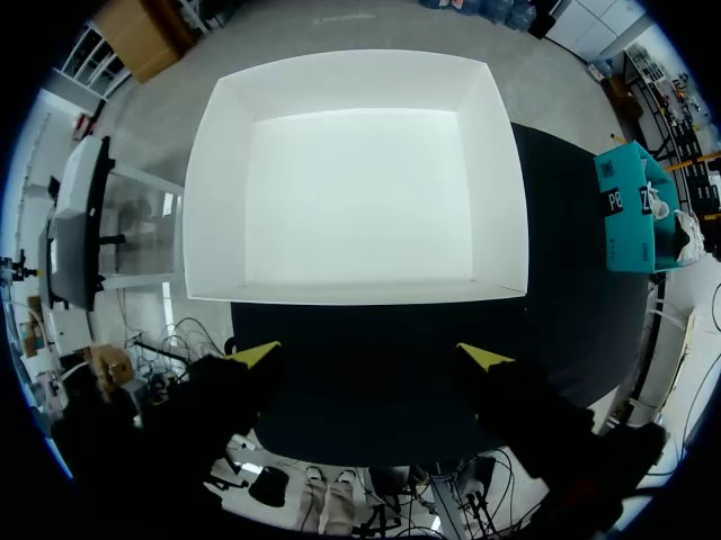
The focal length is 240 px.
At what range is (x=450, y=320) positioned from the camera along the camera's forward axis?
1.153ft

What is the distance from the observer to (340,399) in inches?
14.11

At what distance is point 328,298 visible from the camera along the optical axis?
0.782 ft

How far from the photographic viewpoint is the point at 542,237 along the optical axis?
346mm

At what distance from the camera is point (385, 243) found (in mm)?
347

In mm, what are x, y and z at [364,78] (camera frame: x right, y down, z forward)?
(-1, -279, 273)

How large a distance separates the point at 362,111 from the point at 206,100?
1690 millimetres

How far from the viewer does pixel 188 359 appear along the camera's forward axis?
45.80 inches

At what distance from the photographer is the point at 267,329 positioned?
0.36 m

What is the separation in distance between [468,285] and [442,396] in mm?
208

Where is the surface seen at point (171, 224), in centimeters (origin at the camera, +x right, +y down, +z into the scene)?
(-116.6, -24.8, 106.4)

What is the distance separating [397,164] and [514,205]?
0.19 m

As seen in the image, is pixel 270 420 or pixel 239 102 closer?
pixel 239 102

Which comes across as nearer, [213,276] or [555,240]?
[213,276]

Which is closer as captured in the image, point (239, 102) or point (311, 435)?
point (239, 102)

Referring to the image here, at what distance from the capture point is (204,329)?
1.16 metres

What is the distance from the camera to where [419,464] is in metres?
0.36

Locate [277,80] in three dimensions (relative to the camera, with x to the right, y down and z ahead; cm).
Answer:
(-13.2, -28.0, 25.9)

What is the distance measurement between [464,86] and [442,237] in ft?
0.83

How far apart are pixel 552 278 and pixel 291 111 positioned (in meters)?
0.57

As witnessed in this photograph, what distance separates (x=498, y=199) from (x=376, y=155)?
0.636ft
